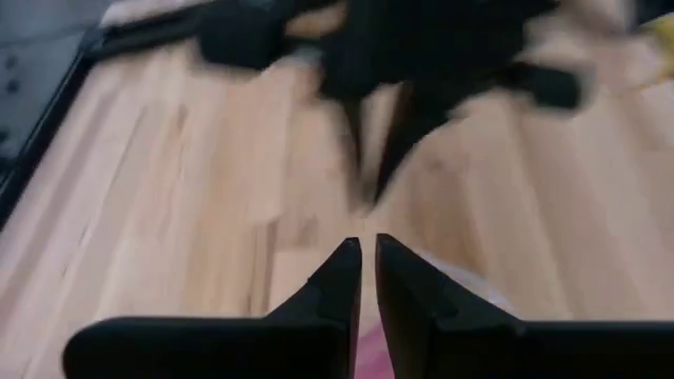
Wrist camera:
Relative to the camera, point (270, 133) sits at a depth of 382 mm.
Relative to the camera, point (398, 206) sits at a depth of 299 mm.
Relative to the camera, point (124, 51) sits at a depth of 539 mm.
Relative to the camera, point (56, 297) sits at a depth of 344 mm.
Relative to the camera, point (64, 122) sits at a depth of 497 mm.
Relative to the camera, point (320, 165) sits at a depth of 342 mm.
